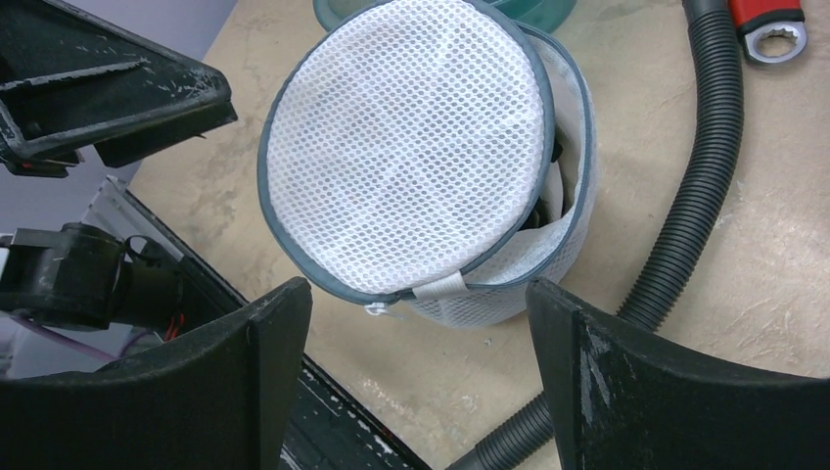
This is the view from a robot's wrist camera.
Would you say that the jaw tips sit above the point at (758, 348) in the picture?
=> yes
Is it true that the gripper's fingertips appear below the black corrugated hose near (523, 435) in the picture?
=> no
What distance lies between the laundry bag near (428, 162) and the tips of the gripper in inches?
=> 3.6
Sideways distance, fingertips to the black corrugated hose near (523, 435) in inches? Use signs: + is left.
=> -2.5
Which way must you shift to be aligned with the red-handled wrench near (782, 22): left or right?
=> right
